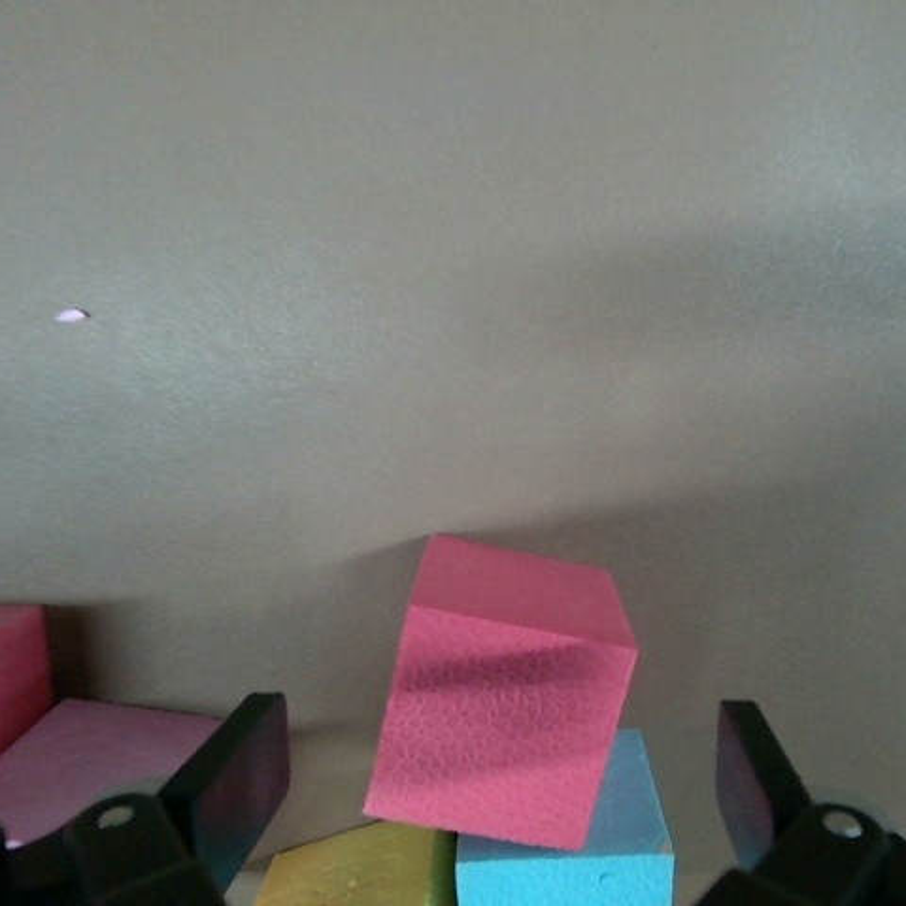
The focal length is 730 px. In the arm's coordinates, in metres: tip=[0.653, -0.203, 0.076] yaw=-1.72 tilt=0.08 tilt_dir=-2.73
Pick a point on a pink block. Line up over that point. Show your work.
Pink block: at (74, 755)
Going straight down, the gripper lands at: (505, 692)
Gap right in the picture: about -0.132 m
Gap up in the picture: about -0.033 m
Picture right, in the arm's axes = (cos(yaw), sin(yaw)) = (cos(-1.72), sin(-1.72)) = (-0.149, -0.989)
Picture up, in the arm's axes = (-sin(yaw), cos(yaw)) = (0.989, -0.149)
Move = gap right * picture right + gap up * picture up = -0.132 * (-0.149, -0.989) + (-0.033) * (0.989, -0.149) = (-0.013, 0.135) m
Target = tip + move = (0.653, -0.203) + (-0.013, 0.135) = (0.640, -0.068) m
Distance to move = sqrt((-0.013)^2 + 0.135^2) = 0.136 m
Lined up before the move (within 0.02 m)? 0.136 >= 0.02, so no
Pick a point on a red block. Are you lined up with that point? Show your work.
Red block: at (506, 716)
Going straight down, the gripper lands at: (505, 692)
Gap right in the picture: about 0.001 m
Gap up in the picture: about -0.006 m
Picture right, in the arm's axes = (cos(yaw), sin(yaw)) = (cos(-1.72), sin(-1.72)) = (-0.149, -0.989)
Picture up, in the arm's axes = (-sin(yaw), cos(yaw)) = (0.989, -0.149)
Move = gap right * picture right + gap up * picture up = 0.001 * (-0.149, -0.989) + (-0.006) * (0.989, -0.149) = (-0.006, 0.000) m
Target = tip + move = (0.653, -0.203) + (-0.006, 0.000) = (0.647, -0.203) m
Distance to move = sqrt((-0.006)^2 + 0.000^2) = 0.006 m
Lined up (within 0.02 m)? 0.006 < 0.02, so yes
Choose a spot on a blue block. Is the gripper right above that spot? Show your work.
Blue block: at (574, 880)
Going straight down, the gripper lands at: (505, 692)
Gap right in the picture: about 0.018 m
Gap up in the picture: about -0.056 m
Picture right, in the arm's axes = (cos(yaw), sin(yaw)) = (cos(-1.72), sin(-1.72)) = (-0.149, -0.989)
Picture up, in the arm's axes = (-sin(yaw), cos(yaw)) = (0.989, -0.149)
Move = gap right * picture right + gap up * picture up = 0.018 * (-0.149, -0.989) + (-0.056) * (0.989, -0.149) = (-0.058, -0.009) m
Target = tip + move = (0.653, -0.203) + (-0.058, -0.009) = (0.595, -0.212) m
Distance to move = sqrt((-0.058)^2 + (-0.009)^2) = 0.059 m
Lined up (within 0.02 m)? 0.059 >= 0.02, so no
